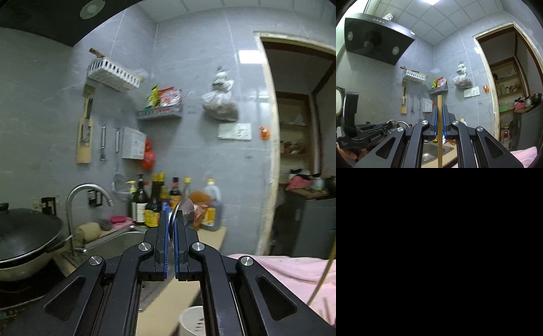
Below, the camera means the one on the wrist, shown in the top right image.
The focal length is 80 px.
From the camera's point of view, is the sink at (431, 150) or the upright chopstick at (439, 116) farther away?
the sink
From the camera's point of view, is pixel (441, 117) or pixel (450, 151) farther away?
pixel (450, 151)
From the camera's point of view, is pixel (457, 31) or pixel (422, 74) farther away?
pixel (457, 31)
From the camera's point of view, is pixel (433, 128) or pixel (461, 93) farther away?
pixel (461, 93)
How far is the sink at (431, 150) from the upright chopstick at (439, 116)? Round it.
0.76 m
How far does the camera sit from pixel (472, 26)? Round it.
0.89 m
